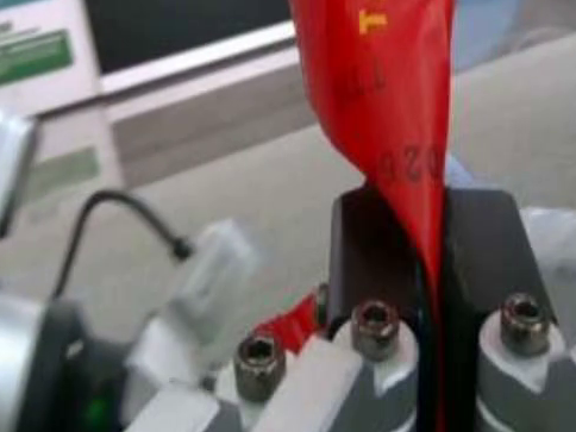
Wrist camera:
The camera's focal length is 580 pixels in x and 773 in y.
I'd like the distance from the camera to the spot at pixel (273, 273).
Answer: 143 cm
Compute the norm of the vector from the spot at pixel (306, 156) to the spot at pixel (273, 273).
Answer: 95 cm
camera to the spot at pixel (536, 89) distance pls
Answer: 231 cm
Which sits closer to the camera, the spot at pixel (306, 156) or the spot at pixel (262, 213), in this frame?
Answer: the spot at pixel (262, 213)
